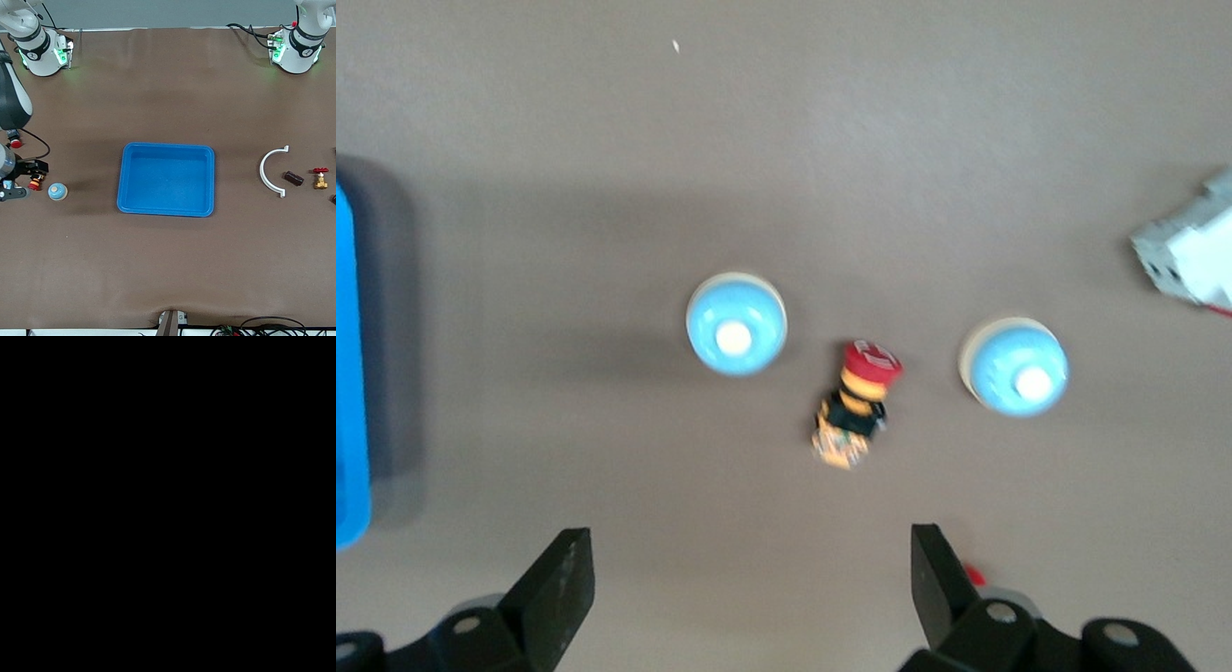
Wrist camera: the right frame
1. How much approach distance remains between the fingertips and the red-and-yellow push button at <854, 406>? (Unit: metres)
0.183 m
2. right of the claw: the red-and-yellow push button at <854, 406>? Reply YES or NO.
YES
